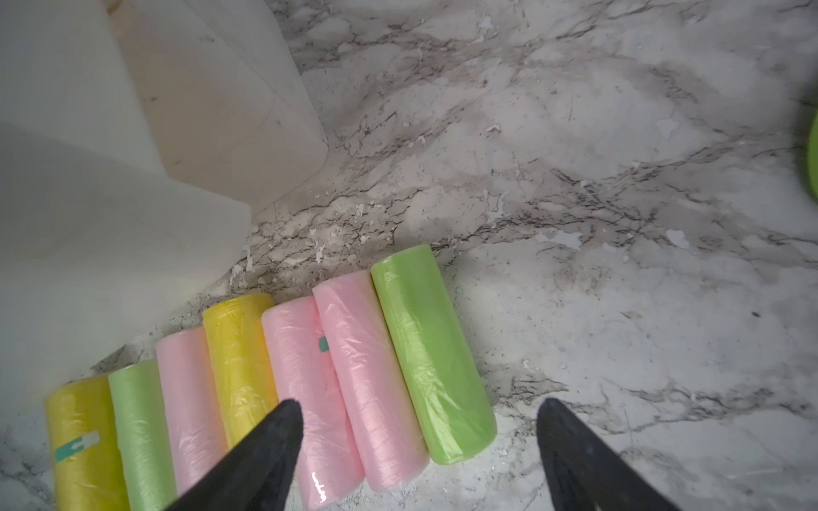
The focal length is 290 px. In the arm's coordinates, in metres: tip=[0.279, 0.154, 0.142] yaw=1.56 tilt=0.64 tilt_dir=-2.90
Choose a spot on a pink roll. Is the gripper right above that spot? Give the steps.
Pink roll: pixel (367, 375)
Spot straight below the gripper: (438, 361)
Error right in the image ≈ -0.047 m
Error up in the image ≈ -0.011 m
Image right, in the arm's axes = (cos(yaw), sin(yaw)) = (cos(1.56), sin(1.56)) = (0.011, 1.000)
Image up, in the arm's axes = (-sin(yaw), cos(yaw)) = (-1.000, 0.011)
Move = error right × image right + error up × image up = -0.047 × (0.011, 1.000) + (-0.011) × (-1.000, 0.011) = (0.010, -0.047) m
Target = tip + move = (0.279, 0.154) + (0.010, -0.047) = (0.289, 0.107) m
Length of the move = √(0.010² + (-0.047)²) = 0.048 m
Lined up (within 0.02 m)? 0.048 ≥ 0.02, so no
